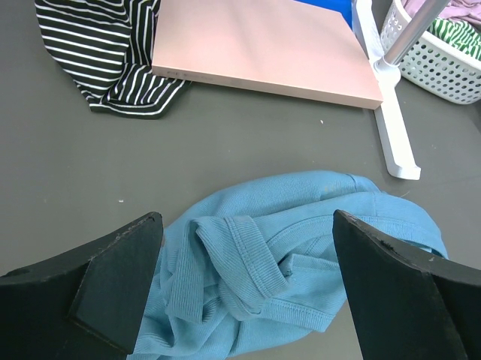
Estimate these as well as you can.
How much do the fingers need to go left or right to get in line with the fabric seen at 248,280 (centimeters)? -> right 0.2 centimetres
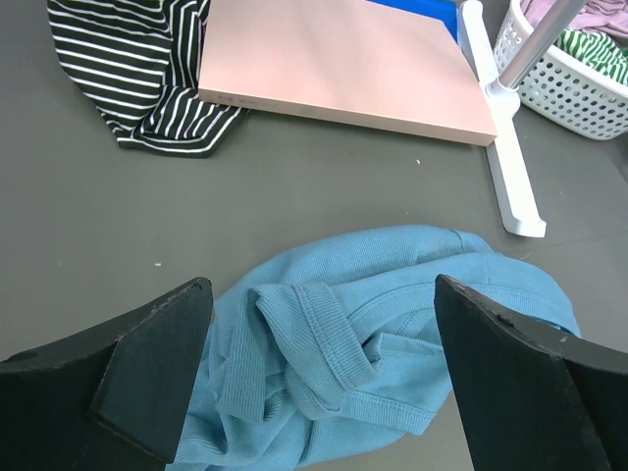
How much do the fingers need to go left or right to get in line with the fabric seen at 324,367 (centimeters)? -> right 0.2 centimetres
